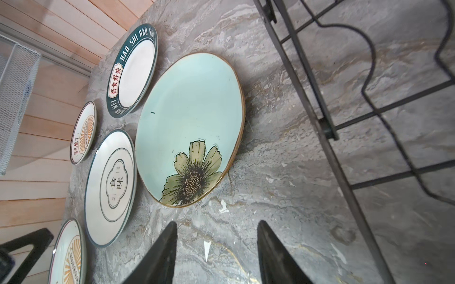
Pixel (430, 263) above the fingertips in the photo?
No.
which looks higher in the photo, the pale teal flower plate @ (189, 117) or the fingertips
In the photo, the pale teal flower plate @ (189, 117) appears higher than the fingertips.
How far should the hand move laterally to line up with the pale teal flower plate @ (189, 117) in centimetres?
3.6 centimetres to the left or so.
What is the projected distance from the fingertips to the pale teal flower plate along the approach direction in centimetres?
The pale teal flower plate is 15.9 centimetres ahead.
